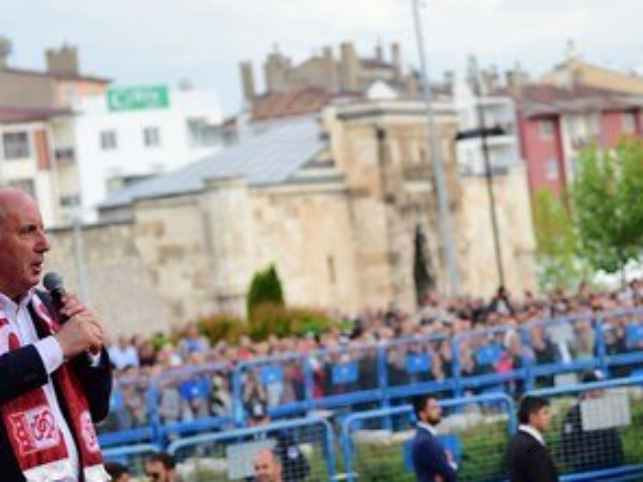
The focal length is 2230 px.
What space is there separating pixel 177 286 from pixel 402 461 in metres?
56.5

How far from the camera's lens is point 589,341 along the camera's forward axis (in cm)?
3094

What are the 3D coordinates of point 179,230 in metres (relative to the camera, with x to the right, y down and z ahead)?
(-5.00, -0.38, 78.91)

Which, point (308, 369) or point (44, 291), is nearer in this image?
point (44, 291)

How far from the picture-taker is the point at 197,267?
7838 centimetres

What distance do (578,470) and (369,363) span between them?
11.2 metres

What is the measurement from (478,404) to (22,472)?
15.6 meters

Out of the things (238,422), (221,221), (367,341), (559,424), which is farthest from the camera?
(221,221)

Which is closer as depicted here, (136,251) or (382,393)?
(382,393)

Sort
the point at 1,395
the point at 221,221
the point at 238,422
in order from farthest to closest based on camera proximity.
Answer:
the point at 221,221 → the point at 238,422 → the point at 1,395

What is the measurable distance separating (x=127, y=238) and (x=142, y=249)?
2.62 feet

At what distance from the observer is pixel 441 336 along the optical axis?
3094cm

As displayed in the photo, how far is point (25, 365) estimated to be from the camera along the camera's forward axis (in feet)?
17.8

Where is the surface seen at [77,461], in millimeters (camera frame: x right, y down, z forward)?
(-622, 562, 5706)

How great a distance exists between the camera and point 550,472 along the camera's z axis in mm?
15913

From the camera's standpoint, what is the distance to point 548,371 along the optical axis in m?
30.1

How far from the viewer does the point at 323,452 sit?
2047cm

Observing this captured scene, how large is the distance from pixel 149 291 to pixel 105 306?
5.88 feet

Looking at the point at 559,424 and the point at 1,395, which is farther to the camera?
the point at 559,424

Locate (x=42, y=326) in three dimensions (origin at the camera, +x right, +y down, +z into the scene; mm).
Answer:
(-722, 220, 5801)

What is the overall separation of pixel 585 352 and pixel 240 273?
47530 mm

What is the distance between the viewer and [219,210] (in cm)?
7824

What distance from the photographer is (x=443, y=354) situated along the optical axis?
3062 cm
